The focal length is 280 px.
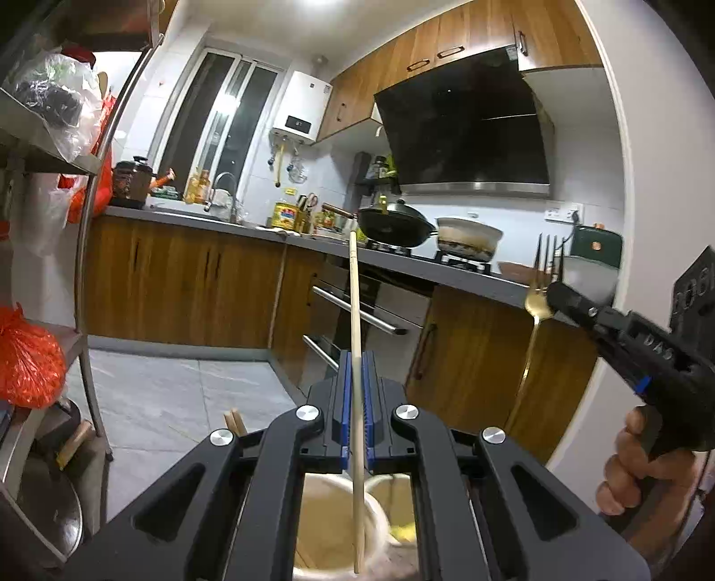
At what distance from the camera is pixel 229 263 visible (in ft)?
4.493

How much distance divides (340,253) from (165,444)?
0.988 metres

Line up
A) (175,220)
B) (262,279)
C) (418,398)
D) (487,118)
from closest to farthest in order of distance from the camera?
(418,398) → (487,118) → (175,220) → (262,279)

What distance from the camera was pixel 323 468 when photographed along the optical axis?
67 millimetres

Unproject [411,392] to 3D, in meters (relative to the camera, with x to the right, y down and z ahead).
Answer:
(0.152, 0.260, 0.678)

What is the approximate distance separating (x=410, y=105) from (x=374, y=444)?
1470 millimetres

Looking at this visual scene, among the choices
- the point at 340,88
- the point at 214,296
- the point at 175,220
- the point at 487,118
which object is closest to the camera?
the point at 487,118

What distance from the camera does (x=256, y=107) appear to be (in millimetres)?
1765

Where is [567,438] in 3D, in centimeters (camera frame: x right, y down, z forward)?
(31.4, 21.3, 26.8)

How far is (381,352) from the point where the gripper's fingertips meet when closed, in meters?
0.685

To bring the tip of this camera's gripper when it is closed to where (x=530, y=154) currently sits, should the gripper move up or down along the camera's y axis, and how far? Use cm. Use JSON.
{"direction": "up", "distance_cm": 57.5}

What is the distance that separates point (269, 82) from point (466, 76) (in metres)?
1.748

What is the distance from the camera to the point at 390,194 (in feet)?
5.409

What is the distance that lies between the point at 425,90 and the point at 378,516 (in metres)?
1.440

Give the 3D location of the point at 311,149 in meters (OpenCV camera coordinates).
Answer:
(-0.334, -1.138, 1.956)

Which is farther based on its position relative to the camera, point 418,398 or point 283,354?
point 283,354

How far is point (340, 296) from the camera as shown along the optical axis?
100.8 cm

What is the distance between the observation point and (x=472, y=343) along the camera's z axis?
554 mm

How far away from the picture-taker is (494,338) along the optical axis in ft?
1.676

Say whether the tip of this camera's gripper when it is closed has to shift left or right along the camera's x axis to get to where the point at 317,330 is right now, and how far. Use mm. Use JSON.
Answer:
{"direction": "left", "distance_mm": 153}

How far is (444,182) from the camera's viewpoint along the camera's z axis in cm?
125.9

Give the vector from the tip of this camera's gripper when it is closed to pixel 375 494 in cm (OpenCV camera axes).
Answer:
(1.8, 13.3, 5.4)

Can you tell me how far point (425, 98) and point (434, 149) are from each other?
274 mm

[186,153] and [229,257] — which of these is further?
[186,153]

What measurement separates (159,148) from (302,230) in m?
1.320

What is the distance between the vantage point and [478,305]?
21.67 inches
